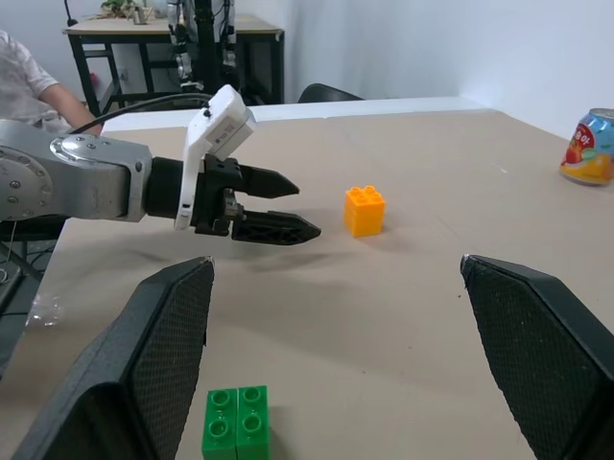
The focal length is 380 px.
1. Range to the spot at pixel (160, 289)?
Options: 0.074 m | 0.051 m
0.074 m
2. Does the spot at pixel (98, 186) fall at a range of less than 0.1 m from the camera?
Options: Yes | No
No
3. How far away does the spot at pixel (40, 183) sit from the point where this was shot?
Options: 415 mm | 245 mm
245 mm
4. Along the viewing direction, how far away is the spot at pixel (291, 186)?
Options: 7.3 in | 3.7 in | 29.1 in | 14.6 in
14.6 in
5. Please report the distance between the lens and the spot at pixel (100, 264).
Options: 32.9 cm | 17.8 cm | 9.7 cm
32.9 cm
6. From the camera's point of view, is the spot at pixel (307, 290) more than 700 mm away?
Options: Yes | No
No
